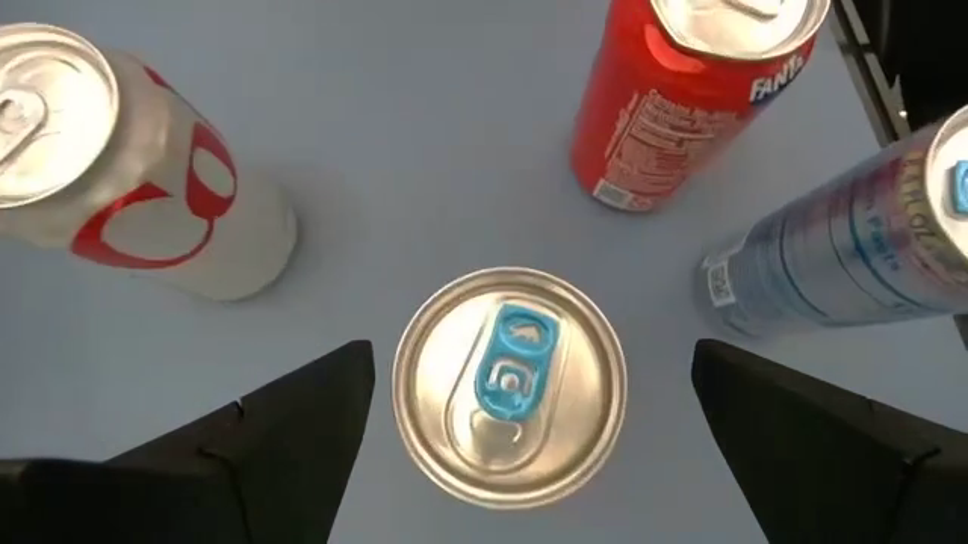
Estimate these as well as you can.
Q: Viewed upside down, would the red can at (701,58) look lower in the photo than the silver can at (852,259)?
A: yes
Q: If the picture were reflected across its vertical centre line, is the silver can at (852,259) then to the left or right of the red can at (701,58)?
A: left
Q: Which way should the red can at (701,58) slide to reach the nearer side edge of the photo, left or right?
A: right
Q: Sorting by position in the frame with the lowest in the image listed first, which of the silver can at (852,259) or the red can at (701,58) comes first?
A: the silver can
